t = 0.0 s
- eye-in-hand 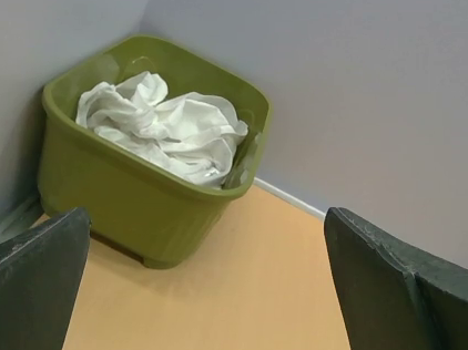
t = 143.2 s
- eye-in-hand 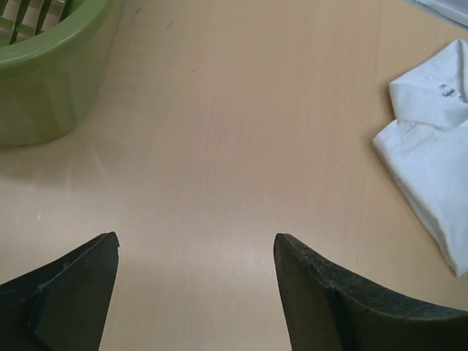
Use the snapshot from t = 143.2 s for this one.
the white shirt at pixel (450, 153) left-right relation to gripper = right
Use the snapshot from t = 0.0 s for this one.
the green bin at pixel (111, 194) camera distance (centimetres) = 51.8
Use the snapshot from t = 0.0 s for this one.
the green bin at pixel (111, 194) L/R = left
